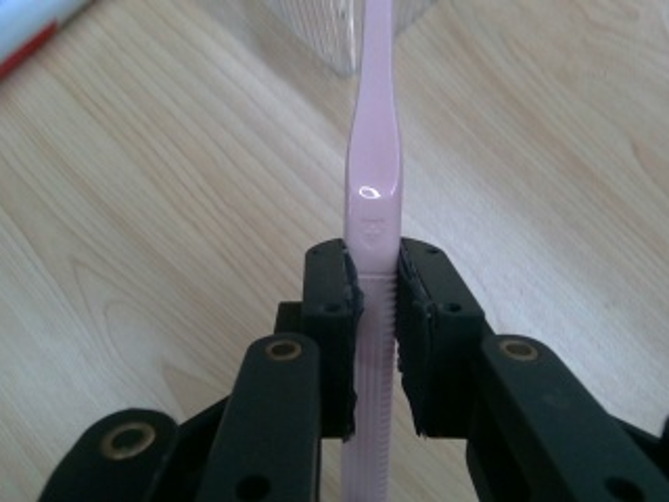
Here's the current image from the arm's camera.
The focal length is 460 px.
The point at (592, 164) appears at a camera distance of 21.5 cm.
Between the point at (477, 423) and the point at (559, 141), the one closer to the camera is the point at (477, 423).
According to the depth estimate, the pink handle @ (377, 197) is 8.9 cm from the camera.
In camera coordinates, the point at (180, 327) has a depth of 21.8 cm.
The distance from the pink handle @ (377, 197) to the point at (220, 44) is 19.2 cm.
